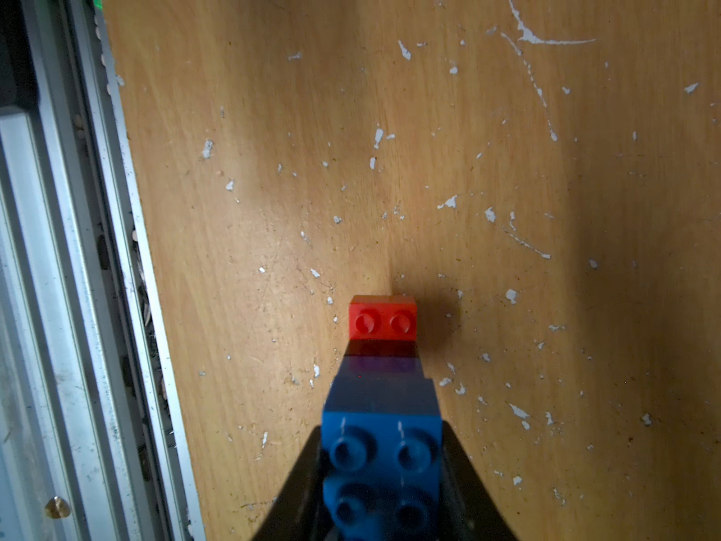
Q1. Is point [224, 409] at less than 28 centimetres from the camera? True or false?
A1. True.

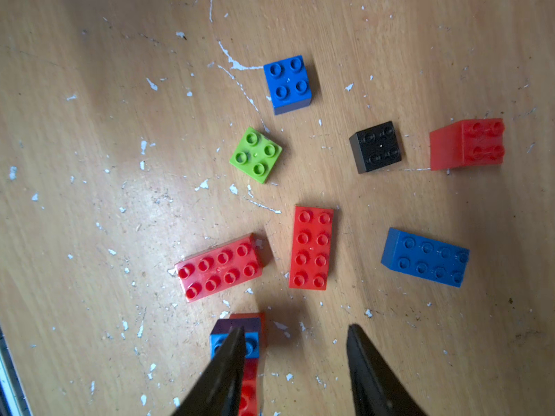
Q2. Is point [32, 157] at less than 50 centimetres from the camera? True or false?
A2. True.

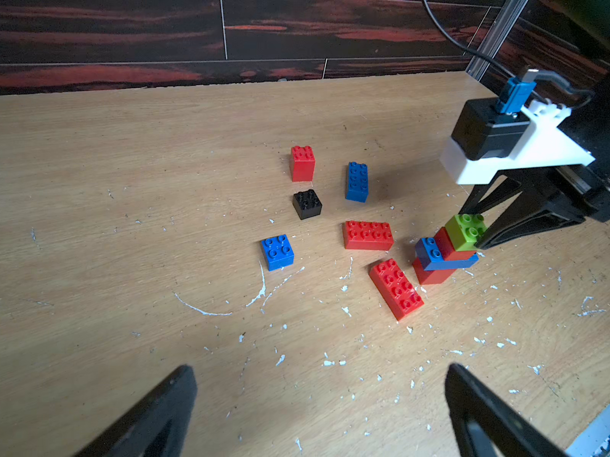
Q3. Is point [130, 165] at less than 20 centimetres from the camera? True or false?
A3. False.

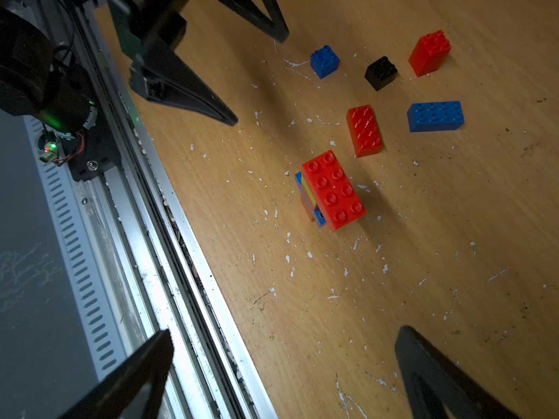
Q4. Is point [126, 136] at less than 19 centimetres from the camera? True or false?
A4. False.

